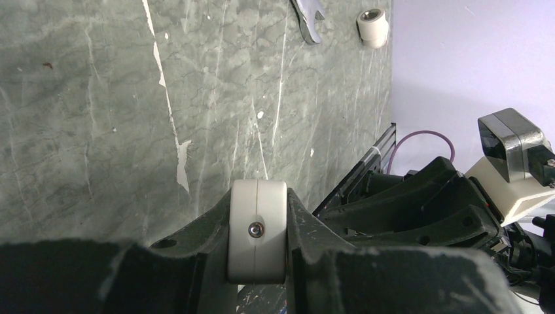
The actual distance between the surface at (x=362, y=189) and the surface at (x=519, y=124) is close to 0.282 metres.
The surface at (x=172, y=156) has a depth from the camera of 0.164 metres.
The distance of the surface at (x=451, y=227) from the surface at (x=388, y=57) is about 0.481 metres.
